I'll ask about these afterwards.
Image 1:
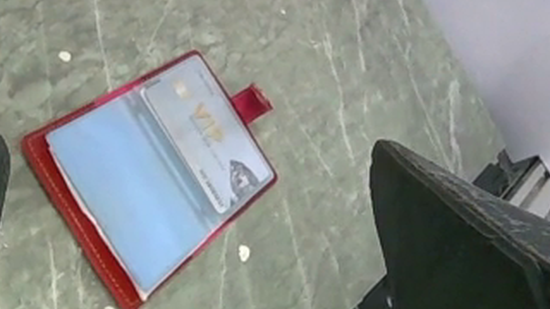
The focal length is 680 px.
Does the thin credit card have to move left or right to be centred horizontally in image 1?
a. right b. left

a. right

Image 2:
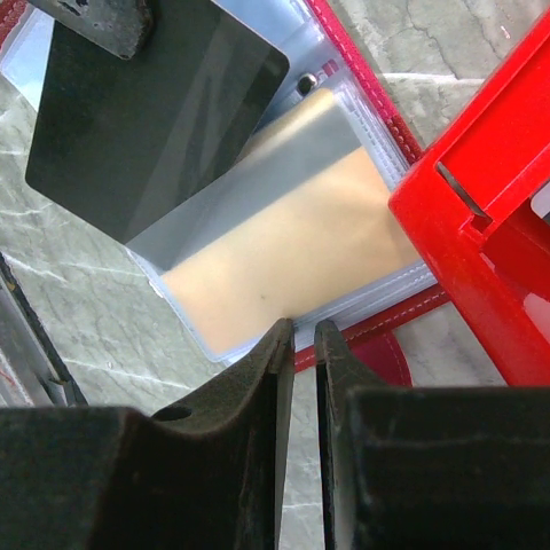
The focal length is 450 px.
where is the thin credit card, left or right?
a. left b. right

a. left

